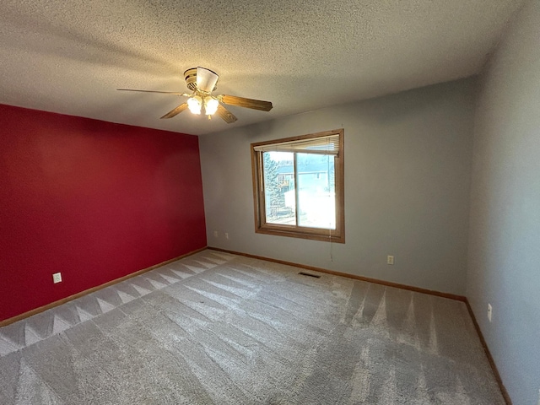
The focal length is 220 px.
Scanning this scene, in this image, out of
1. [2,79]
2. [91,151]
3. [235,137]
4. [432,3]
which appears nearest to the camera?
[432,3]

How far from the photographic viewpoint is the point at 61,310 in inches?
97.3

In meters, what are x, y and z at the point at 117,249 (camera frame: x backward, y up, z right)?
(-3.14, -0.67, -2.19)

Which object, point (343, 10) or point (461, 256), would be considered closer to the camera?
point (343, 10)

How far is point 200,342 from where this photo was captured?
186 cm

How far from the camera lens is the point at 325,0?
3.61 feet

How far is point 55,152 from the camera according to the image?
2.56 meters

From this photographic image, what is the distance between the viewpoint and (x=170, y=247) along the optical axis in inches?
150

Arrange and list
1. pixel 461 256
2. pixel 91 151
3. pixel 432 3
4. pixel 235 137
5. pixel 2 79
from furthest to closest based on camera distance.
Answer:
pixel 235 137, pixel 91 151, pixel 461 256, pixel 2 79, pixel 432 3

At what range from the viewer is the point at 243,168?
3.74m

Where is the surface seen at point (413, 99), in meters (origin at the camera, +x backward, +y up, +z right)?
(-2.35, 1.11, 1.54)

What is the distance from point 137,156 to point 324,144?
9.11ft

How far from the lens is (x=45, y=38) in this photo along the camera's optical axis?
50.6 inches

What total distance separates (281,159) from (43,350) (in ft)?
10.8

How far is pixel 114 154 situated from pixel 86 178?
475 mm

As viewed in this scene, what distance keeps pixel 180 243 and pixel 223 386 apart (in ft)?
9.48

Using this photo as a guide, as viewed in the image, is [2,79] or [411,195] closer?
[2,79]

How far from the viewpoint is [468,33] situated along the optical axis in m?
1.40

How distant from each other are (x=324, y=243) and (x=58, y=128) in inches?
142

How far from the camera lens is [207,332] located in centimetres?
200

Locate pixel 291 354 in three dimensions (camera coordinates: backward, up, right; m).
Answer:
(-1.70, -1.18, 0.17)

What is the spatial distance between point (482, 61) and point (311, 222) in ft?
7.76

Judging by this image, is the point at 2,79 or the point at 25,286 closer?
the point at 2,79
